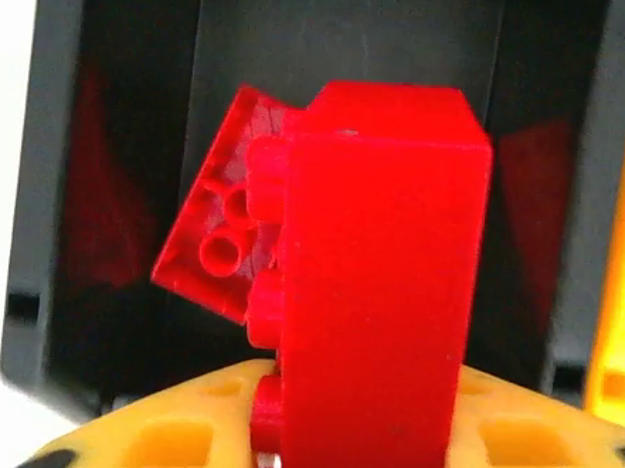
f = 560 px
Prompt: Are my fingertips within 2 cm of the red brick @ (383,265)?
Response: no

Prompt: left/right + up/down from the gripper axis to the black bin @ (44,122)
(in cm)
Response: left 5.9 cm / up 3.5 cm

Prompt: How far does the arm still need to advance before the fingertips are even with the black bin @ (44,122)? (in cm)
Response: 3.6 cm

